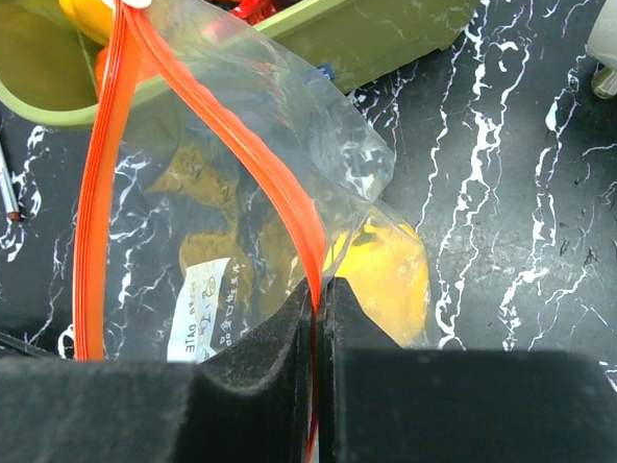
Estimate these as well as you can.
<question>Estimate the camera's range to the surface at <69, 169>.
(1) 0.491 m
(2) 0.828 m
(3) 0.291 m
(4) 0.172 m</question>
<answer>1</answer>
<question>Estimate the camera's range to the surface at <515, 459>.
(1) 0.052 m
(2) 0.029 m</question>
<answer>2</answer>
<question>Estimate the camera's range to the surface at <146, 371>.
(1) 0.035 m
(2) 0.015 m
(3) 0.010 m
(4) 0.023 m</question>
<answer>1</answer>
<question>Estimate the camera's range to the surface at <564, 348>.
(1) 0.343 m
(2) 0.503 m
(3) 0.234 m</question>
<answer>1</answer>
<question>Estimate the camera's range to the surface at <496, 317>.
(1) 0.578 m
(2) 0.929 m
(3) 1.492 m
(4) 0.360 m</question>
<answer>4</answer>
<question>Estimate the camera's range to the surface at <549, 257>.
(1) 0.356 m
(2) 0.751 m</question>
<answer>1</answer>
<question>The surface at <494, 93> is how far from the camera?
(1) 0.213 m
(2) 0.116 m
(3) 0.390 m
(4) 0.064 m</question>
<answer>3</answer>
